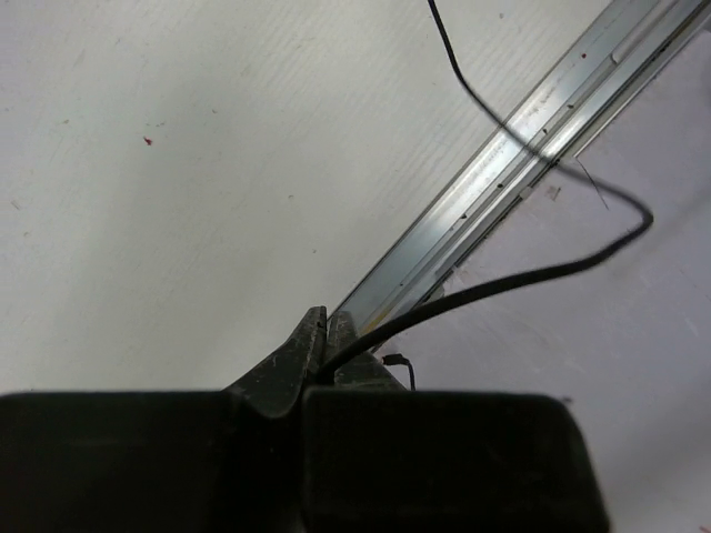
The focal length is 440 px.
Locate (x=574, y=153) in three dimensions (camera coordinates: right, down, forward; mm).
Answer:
(136, -70, 259)

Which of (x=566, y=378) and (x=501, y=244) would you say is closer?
(x=501, y=244)

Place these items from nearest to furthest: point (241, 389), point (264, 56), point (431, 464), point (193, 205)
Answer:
1. point (431, 464)
2. point (241, 389)
3. point (264, 56)
4. point (193, 205)

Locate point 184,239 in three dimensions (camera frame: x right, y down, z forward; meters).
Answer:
(-0.105, -0.020, 0.282)

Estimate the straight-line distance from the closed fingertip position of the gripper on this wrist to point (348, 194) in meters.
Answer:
0.137

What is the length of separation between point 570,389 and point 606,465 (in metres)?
0.085

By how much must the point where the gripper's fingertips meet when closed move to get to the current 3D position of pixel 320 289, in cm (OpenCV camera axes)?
(-1.3, -0.4, 14.5)

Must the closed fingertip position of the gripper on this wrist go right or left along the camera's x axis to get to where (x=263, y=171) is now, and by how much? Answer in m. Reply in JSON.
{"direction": "left", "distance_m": 0.045}

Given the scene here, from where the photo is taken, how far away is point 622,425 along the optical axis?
33.1cm

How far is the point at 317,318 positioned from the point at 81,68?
0.733 ft

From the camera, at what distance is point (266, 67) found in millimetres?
245

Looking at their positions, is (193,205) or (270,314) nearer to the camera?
(193,205)

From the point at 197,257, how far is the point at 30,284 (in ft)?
0.394

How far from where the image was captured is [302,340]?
0.112m

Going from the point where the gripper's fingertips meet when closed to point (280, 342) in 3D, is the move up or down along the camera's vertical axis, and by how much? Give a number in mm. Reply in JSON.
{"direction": "down", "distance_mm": 34}

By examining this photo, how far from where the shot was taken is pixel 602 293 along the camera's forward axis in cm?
29.1

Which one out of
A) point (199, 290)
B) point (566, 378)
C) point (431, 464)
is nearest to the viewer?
point (431, 464)

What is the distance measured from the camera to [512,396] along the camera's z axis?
3.4cm

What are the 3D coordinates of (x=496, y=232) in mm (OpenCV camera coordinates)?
(95, -24, 277)

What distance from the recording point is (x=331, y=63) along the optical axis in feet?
0.801

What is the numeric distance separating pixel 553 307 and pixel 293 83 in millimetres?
220

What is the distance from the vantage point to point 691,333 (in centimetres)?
30.2

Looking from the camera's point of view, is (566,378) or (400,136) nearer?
(400,136)

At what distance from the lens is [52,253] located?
287 millimetres

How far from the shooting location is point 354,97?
0.821 feet

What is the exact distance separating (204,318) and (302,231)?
0.094m

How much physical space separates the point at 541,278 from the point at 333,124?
16.5 centimetres
